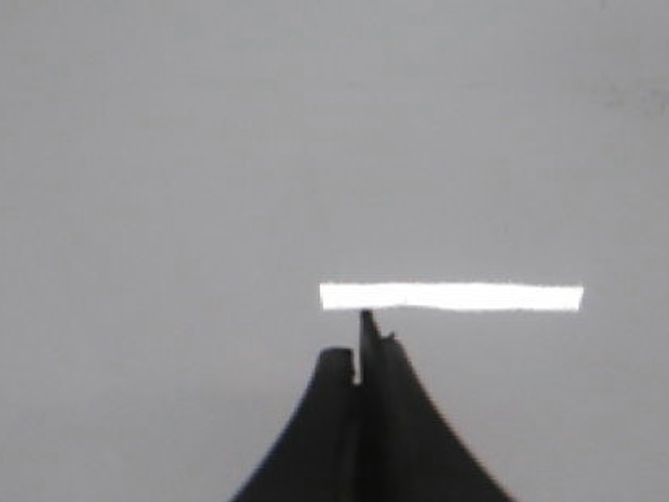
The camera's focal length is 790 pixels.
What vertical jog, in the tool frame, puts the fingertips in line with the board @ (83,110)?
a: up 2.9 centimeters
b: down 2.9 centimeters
b
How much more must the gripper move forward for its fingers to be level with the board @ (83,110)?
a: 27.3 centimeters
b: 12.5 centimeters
a
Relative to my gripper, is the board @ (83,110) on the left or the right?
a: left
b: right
a
